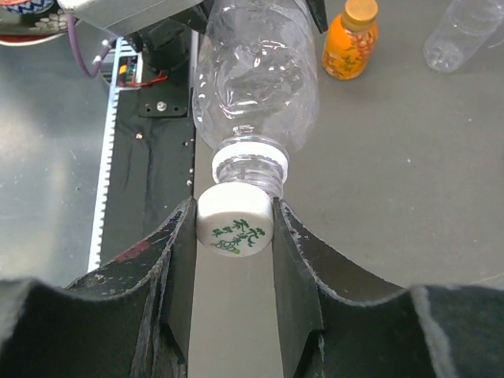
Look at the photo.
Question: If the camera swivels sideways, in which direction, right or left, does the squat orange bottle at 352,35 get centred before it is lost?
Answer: right

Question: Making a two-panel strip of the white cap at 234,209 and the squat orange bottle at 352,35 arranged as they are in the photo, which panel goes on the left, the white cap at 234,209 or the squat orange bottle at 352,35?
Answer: the white cap

